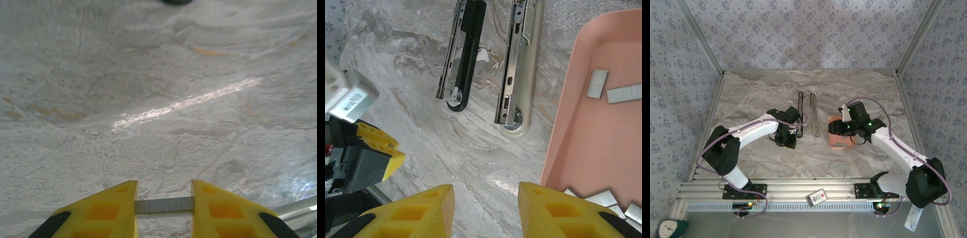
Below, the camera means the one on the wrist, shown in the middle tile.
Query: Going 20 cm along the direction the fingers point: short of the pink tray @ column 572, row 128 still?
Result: No
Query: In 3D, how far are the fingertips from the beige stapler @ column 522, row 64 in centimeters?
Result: Approximately 15.4 cm
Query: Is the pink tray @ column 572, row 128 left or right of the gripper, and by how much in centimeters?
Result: Right 8.7 cm
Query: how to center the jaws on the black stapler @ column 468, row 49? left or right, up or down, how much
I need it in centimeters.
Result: Left 2.1 cm; up 4.5 cm
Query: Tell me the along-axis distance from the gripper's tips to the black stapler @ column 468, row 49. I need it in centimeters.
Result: Approximately 20.8 cm
